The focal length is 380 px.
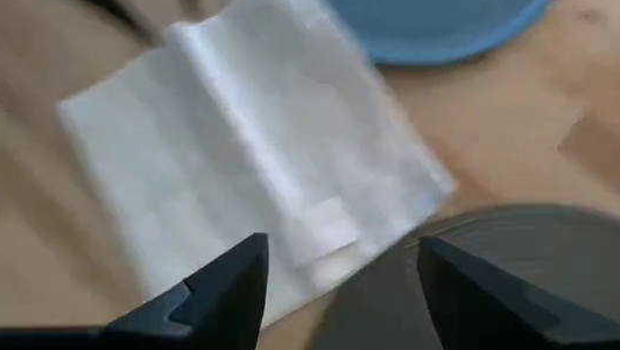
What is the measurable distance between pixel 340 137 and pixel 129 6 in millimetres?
215

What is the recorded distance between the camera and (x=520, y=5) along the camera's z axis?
305mm

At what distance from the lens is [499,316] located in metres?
0.067

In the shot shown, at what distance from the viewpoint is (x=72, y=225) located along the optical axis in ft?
0.952

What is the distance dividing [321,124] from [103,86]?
183 millimetres

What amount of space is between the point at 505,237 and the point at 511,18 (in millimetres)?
174

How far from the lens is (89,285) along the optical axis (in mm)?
279

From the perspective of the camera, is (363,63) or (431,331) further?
(363,63)

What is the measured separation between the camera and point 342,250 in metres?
0.274

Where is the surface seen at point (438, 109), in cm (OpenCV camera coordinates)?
(10.0, -5.1, 29.5)

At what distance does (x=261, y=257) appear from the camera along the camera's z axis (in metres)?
0.091

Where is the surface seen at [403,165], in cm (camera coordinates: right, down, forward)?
(7.1, -0.7, 28.6)

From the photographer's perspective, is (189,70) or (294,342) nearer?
(294,342)

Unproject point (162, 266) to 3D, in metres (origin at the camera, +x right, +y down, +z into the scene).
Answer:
(-0.110, 0.068, 0.279)

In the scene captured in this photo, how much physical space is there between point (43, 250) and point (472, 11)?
0.388m

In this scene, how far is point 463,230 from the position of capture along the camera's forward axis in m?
0.272

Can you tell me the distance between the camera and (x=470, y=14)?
0.309 m

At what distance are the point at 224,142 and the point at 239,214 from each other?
58mm

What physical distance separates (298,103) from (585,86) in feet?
0.735

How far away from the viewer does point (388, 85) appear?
30.2 centimetres

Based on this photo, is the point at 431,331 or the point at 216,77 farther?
the point at 216,77
